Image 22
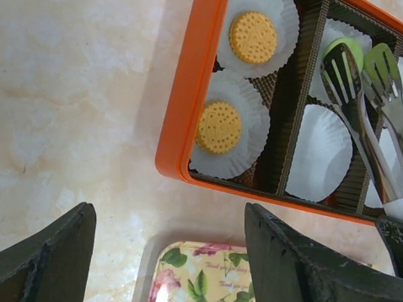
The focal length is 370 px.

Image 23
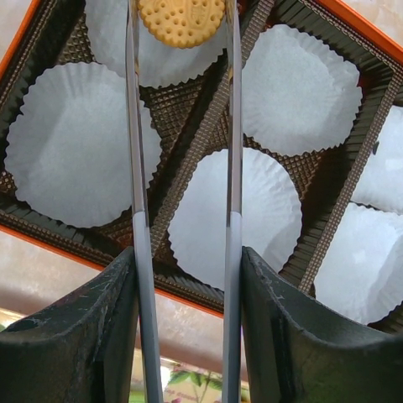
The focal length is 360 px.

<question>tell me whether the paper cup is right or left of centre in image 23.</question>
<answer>Left.</answer>
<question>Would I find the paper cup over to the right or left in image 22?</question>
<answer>Right.</answer>
